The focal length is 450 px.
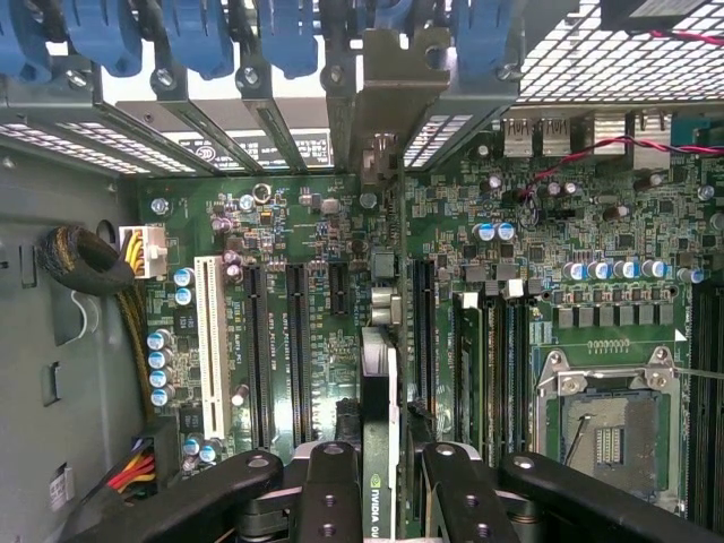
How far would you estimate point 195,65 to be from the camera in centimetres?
9.8

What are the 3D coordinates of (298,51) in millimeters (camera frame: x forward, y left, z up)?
(97, 14, 49)

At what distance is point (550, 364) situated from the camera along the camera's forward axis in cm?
22.5

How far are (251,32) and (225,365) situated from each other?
0.511ft

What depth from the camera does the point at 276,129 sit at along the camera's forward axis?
0.456 feet

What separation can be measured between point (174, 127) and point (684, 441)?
10.97 inches

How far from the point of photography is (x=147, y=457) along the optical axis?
0.643ft

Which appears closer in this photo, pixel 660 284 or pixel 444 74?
pixel 444 74

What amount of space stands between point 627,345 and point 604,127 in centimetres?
11.0

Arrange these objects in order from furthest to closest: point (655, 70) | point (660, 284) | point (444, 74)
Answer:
point (660, 284)
point (655, 70)
point (444, 74)

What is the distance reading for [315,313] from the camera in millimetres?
220

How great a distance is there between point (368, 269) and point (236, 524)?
14.4 centimetres

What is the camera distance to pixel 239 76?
105mm

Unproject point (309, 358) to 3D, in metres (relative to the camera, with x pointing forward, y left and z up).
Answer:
(0.220, 0.026, -0.040)

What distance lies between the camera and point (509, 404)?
8.83 inches

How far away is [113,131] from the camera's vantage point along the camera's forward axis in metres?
0.13

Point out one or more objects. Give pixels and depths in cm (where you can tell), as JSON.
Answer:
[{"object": "gpu", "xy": [380, 389]}, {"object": "motherboard", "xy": [543, 226], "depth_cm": 22.1}]

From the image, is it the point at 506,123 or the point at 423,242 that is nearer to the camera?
the point at 506,123
